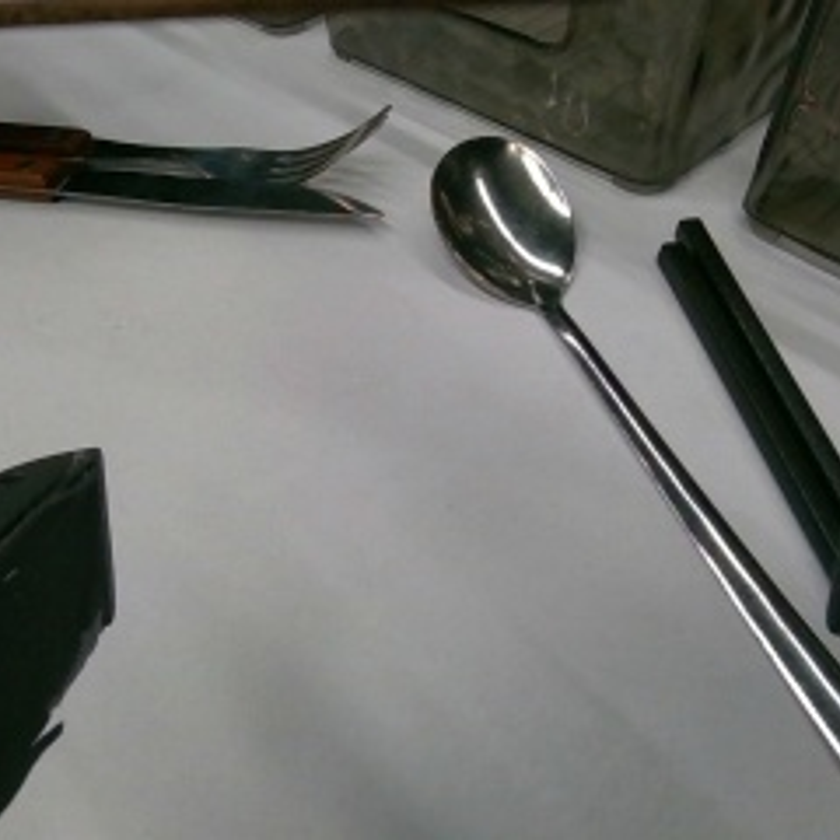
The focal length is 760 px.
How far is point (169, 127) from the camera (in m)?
0.265
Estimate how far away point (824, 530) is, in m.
0.141
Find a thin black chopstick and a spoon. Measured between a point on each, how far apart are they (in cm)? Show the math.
Thin black chopstick: pixel (785, 428), depth ≈ 15.6 cm
Spoon: pixel (502, 211), depth ≈ 19.5 cm
Offset in the image plane ≈ 7.6 cm
Depth offset = 19.5 - 15.6 = 3.9 cm
Distance = √(offset in the image plane² + depth offset²) = √(7.6² + 3.9²) = 8.5 cm
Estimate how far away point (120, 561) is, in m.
0.154
